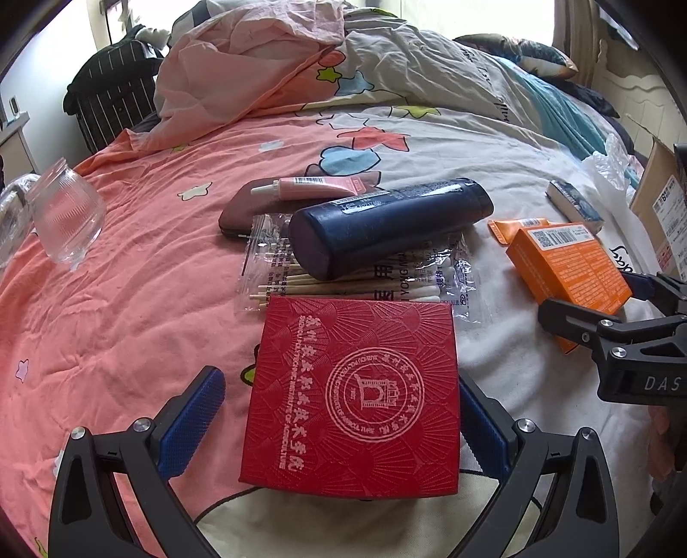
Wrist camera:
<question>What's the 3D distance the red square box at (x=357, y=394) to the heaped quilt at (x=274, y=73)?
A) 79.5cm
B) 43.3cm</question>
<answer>B</answer>
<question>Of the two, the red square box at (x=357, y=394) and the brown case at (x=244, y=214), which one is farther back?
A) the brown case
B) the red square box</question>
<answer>A</answer>
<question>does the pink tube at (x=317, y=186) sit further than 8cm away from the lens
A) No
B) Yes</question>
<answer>B</answer>
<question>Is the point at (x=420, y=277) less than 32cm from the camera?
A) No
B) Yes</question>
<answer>B</answer>
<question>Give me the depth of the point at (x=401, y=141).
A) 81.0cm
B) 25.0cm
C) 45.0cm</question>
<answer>B</answer>
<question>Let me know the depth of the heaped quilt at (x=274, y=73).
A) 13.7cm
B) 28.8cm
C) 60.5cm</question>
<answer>B</answer>
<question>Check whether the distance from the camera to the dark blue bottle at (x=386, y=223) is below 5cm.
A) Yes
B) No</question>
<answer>B</answer>
